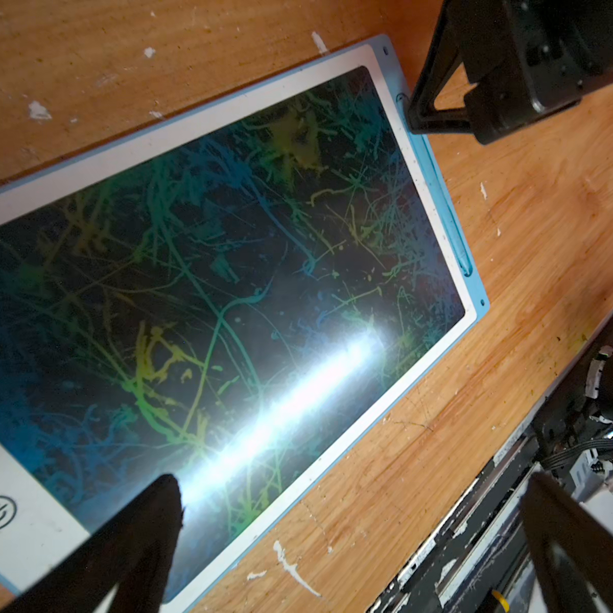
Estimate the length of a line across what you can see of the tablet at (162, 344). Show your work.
Actual size: about 19.5 cm
Opposite edges: (84, 154), (247, 550)
Size in the image = sqrt((247 - 84)^2 + (550 - 154)^2) = 428 px
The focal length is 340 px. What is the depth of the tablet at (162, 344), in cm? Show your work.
Distance = focal length * actual size / size in the image = 340 * 19.5 / 428 = 15.5 cm
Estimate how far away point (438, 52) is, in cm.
17.3
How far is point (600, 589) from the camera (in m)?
0.064
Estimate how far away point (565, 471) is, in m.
0.331
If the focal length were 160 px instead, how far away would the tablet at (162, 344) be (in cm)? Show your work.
Distance = focal length * actual size / size in the image = 160 * 19.5 / 428 = 7.3 cm
